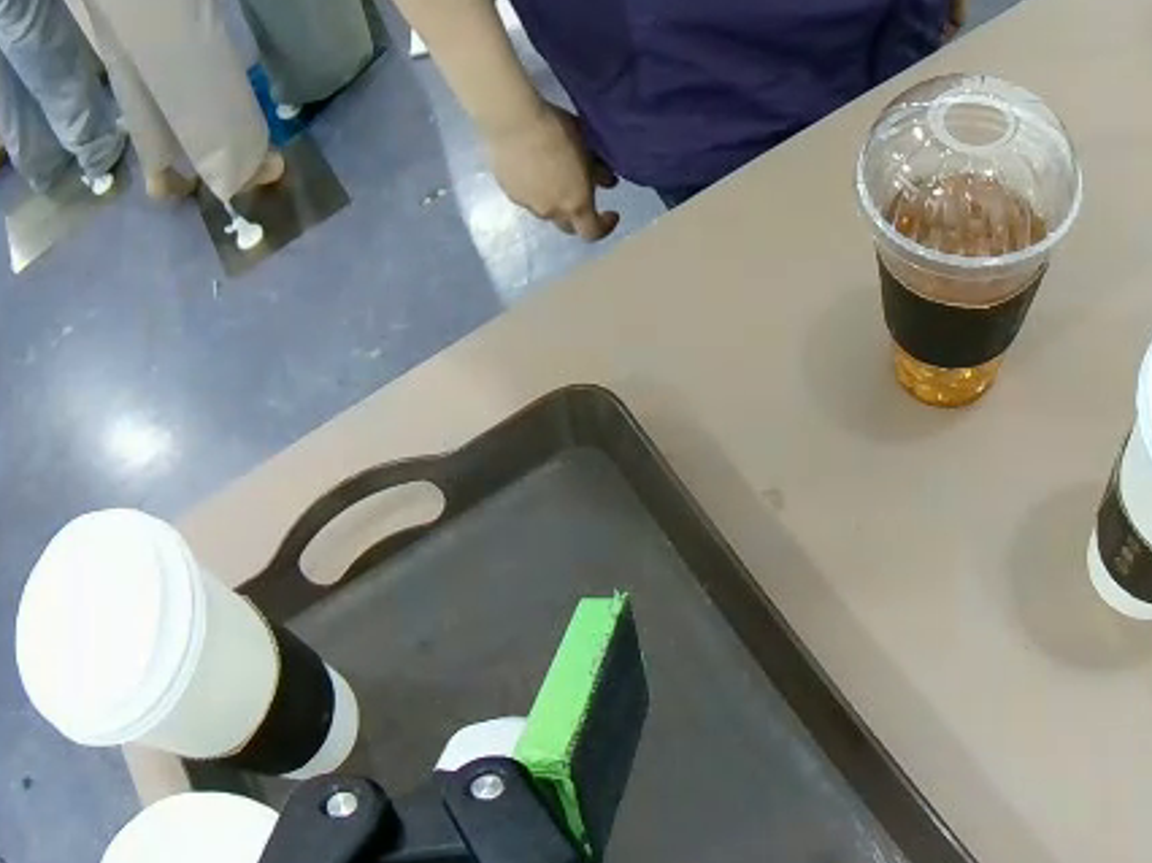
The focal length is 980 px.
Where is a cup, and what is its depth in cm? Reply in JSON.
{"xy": [966, 169], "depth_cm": 36.9}
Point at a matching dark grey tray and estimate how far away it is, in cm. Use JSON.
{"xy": [769, 815], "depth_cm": 39.0}
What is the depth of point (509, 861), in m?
0.08
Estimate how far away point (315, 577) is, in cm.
47.5
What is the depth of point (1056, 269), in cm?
52.6
